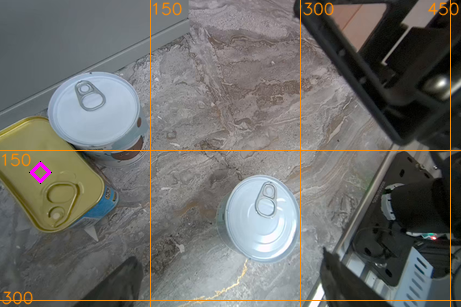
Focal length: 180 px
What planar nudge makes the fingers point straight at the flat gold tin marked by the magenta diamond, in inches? Left: 6.4 inches, then up: 0.3 inches.
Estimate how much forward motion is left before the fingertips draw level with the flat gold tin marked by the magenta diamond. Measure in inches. 3.1 inches.
